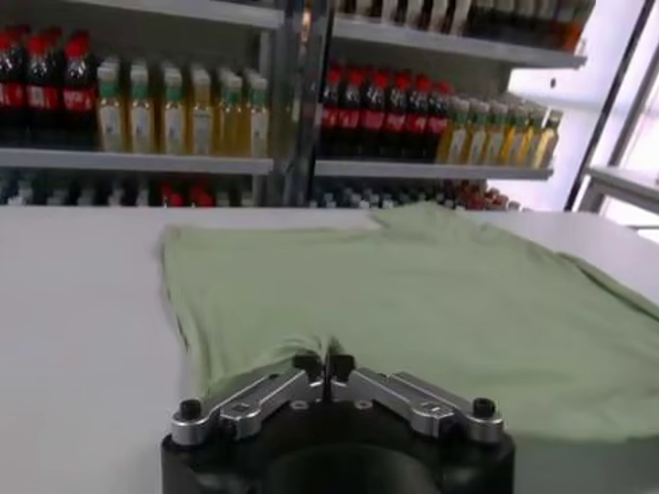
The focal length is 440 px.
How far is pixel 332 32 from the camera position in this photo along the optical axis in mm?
1027

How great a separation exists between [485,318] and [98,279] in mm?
401

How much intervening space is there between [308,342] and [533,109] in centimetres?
136.2

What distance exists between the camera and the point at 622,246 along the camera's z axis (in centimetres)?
77.1

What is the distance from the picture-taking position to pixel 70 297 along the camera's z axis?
39.0cm

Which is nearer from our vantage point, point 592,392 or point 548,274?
point 592,392

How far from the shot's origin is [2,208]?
1.714 feet

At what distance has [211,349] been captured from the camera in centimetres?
35.8

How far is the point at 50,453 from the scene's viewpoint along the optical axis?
0.824 ft

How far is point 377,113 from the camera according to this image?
1254mm

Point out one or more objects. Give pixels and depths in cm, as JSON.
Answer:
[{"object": "green shirt", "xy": [443, 316], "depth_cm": 46.8}]

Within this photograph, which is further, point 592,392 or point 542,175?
point 542,175

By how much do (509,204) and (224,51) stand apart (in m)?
1.090

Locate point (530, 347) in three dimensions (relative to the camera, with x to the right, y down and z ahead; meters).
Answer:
(0.194, 0.097, 0.442)

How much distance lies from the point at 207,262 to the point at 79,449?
0.253 meters

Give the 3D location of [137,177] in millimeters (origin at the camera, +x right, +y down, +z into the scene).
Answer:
(-557, -200, 1244)

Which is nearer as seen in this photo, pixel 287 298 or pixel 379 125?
pixel 287 298

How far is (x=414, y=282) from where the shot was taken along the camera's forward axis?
52.8 centimetres
